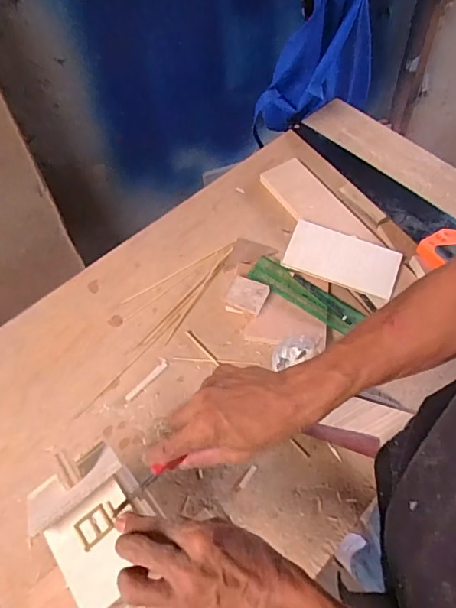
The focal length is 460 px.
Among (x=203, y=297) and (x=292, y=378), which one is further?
(x=203, y=297)

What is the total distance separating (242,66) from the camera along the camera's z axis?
3.236ft

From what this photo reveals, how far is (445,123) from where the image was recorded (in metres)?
1.48

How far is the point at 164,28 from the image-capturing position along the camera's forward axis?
910mm

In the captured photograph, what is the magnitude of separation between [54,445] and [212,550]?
0.32m

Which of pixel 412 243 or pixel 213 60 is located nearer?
pixel 412 243

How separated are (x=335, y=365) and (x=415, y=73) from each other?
3.854ft

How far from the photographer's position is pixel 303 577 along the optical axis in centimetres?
39.5

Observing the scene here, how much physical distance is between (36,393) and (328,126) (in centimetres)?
74.4

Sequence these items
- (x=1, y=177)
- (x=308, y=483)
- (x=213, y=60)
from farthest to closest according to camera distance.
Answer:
(x=213, y=60) > (x=1, y=177) > (x=308, y=483)

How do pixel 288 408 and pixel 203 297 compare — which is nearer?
pixel 288 408

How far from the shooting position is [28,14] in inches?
29.48

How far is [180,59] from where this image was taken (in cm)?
96.7

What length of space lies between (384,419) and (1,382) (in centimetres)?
51.9

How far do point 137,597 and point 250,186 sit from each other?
0.65m

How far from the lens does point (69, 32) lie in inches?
31.73

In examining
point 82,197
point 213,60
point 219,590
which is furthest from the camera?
point 82,197

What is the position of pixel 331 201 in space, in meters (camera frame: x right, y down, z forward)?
(0.185, -0.183, 0.792)

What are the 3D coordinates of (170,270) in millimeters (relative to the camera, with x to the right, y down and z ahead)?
(-93, -57, 754)

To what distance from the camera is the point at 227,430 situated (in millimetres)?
400

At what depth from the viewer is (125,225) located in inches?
46.30

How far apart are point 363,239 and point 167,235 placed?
1.078ft

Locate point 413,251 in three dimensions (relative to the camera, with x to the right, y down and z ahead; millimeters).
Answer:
(309, -89, 739)
